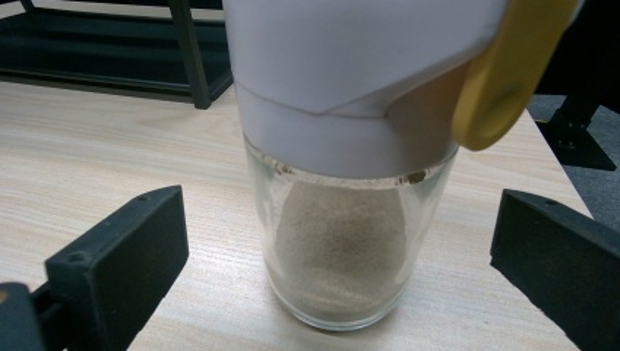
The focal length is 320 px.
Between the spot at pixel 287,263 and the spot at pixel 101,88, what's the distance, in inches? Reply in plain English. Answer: A straight line from the spot at pixel 287,263 to the spot at pixel 101,88 would be 12.2 inches long.
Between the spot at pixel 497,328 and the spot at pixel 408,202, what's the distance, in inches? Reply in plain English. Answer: A straight line from the spot at pixel 497,328 to the spot at pixel 408,202 would be 3.8 inches long.
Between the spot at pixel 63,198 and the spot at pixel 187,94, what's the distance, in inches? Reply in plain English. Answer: A straight line from the spot at pixel 63,198 to the spot at pixel 187,94 would be 5.6 inches long.
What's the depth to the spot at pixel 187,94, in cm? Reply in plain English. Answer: The camera sees the spot at pixel 187,94 at a depth of 29.6 centimeters.
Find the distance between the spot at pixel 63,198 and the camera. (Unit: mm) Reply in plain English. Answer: The distance from the camera to the spot at pixel 63,198 is 194 millimeters.
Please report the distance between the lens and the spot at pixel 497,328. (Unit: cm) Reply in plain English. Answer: The depth of the spot at pixel 497,328 is 13.4 centimeters.
